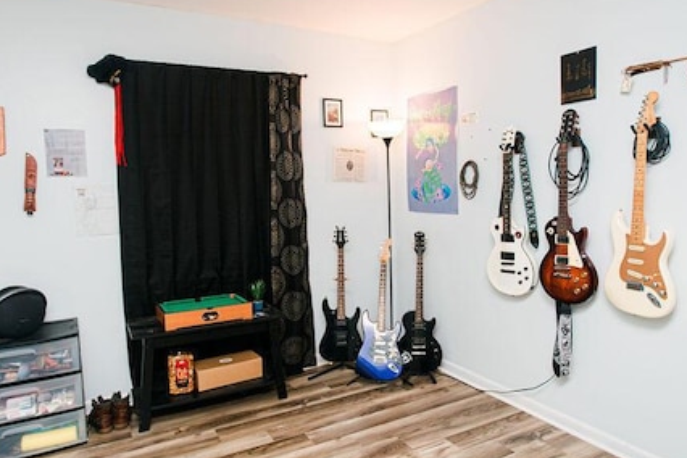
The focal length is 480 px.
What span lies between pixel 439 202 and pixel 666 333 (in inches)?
62.7

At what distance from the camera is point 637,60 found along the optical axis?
210cm

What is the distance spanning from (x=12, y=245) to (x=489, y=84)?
9.28 ft

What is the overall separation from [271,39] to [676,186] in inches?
99.0

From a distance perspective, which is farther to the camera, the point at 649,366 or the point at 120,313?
the point at 120,313

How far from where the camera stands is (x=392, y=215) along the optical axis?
3759 millimetres

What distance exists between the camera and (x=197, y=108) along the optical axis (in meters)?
3.00

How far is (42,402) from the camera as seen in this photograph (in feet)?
8.13

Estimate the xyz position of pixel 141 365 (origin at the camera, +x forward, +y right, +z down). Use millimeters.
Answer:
(2844, -1156, 779)

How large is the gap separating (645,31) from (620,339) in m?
1.40

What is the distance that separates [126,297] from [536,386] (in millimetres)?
2405

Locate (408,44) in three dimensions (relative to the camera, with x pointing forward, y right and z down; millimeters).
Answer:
(3545, 489, -1371)

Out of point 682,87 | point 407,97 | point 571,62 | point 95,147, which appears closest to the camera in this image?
point 682,87

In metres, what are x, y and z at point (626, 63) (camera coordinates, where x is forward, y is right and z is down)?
(2.15, 1.29, -0.75)

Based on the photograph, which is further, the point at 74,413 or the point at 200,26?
the point at 200,26

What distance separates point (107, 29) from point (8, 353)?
1.80 m

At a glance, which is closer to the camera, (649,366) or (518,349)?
(649,366)

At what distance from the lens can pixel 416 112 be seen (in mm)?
3484

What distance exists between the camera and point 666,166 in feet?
6.62

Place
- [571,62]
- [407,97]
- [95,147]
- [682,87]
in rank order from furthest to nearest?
[407,97]
[95,147]
[571,62]
[682,87]

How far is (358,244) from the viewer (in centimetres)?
365

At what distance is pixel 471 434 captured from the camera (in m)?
2.55

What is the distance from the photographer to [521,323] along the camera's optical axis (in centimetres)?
278
